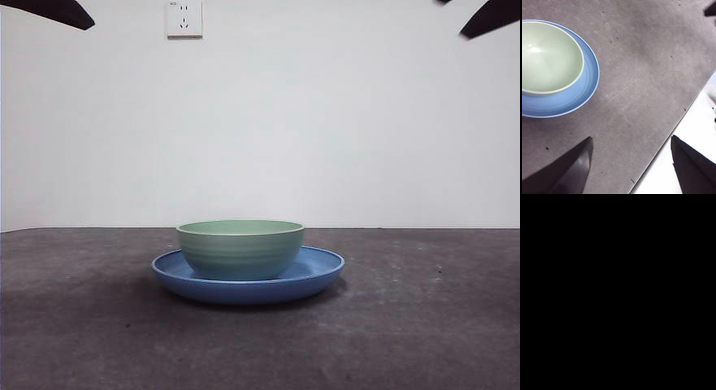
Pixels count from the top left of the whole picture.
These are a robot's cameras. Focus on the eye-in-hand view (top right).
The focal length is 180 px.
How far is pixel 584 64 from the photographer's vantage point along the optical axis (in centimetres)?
32.0

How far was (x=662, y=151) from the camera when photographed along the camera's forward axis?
1.257 ft

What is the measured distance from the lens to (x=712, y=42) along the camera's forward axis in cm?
63.9

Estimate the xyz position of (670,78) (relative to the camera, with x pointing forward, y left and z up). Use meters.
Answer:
(0.481, -0.136, 0.049)

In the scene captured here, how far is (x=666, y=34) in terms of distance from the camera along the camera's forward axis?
1.815ft

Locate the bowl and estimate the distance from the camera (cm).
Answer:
(538, 56), 33.0 cm

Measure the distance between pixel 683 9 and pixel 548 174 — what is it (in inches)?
28.19

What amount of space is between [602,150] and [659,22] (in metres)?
0.431

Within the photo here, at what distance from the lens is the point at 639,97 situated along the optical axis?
0.418 meters

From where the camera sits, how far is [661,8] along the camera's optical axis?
23.54 inches

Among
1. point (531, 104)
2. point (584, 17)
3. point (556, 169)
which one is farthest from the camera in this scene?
point (584, 17)

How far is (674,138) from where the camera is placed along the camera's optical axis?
0.365ft

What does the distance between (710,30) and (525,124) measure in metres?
0.675

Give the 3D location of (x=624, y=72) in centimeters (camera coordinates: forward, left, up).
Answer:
(43.1, -1.4, 5.8)

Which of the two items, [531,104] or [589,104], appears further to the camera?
[589,104]

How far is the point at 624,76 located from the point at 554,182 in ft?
1.190

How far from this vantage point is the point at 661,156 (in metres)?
0.378

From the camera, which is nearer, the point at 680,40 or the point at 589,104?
the point at 589,104
